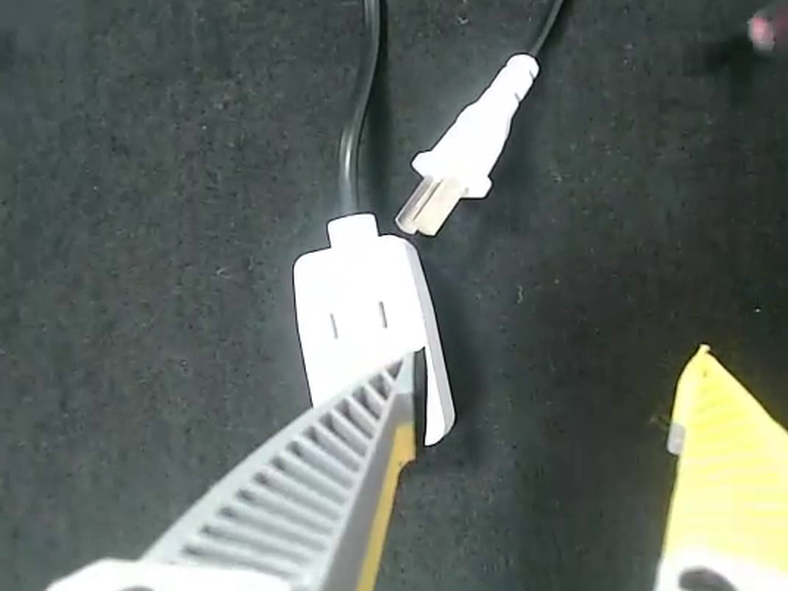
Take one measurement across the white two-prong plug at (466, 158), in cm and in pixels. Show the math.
Physical span ~ 4.3 cm
Edge pixels: (400, 228), (518, 105)
Span in the image = sqrt((518 - 400)**2 + (228 - 105)**2) = 170 px
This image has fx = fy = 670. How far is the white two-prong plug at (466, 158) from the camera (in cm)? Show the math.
Distance = focal length * physical span / span in the image = 670 * 4.3 / 170 = 16.9 cm
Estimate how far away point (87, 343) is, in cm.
17.6
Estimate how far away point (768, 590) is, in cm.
7.2
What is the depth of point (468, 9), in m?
0.18
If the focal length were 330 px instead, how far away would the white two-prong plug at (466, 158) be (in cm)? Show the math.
Distance = focal length * physical span / span in the image = 330 * 4.3 / 170 = 8.3 cm
